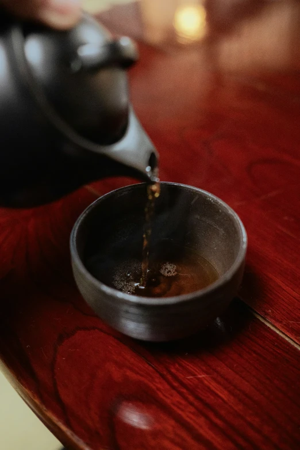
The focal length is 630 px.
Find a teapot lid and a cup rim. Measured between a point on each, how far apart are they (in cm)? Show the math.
Teapot lid: at (77, 78), depth ≈ 23.4 cm
Cup rim: at (159, 300), depth ≈ 24.9 cm
Difference across the image ≈ 8.9 cm
Depth difference = 24.9 − 23.4 = 1.5 cm
Distance = √(difference across the image² + depth difference²) = √(8.9² + 1.5²) = 9.0 cm
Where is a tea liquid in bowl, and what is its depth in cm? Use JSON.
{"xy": [153, 262], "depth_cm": 33.5}
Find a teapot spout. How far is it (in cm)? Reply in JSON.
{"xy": [135, 151], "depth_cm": 25.8}
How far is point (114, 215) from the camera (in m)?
0.315
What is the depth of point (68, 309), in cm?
30.0
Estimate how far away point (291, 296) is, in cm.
30.6
